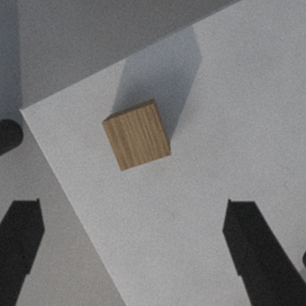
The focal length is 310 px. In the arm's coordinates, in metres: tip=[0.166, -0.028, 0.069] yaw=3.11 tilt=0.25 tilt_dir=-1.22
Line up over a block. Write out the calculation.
Block: at (137, 134)
Spot straight below the gripper: (149, 138)
Offset right in the image ~ -0.007 m
Offset up in the image ~ 0.003 m
Image right, in the arm's axes = (cos(yaw), sin(yaw)) = (cos(3.11), sin(3.11)) = (-1.000, 0.032)
Image up, in the arm's axes = (-sin(yaw), cos(yaw)) = (-0.032, -1.000)
Move = offset right * image right + offset up * image up = -0.007 * (-1.000, 0.032) + 0.003 * (-0.032, -1.000) = (0.007, -0.003) m
New position = tip + move = (0.166, -0.028) + (0.007, -0.003) = (0.173, -0.031) m
Distance to move = sqrt(0.007**2 + (-0.003)**2) = 0.008 m
Lined up before moving (within 0.02 m)? 0.008 < 0.02, so yes
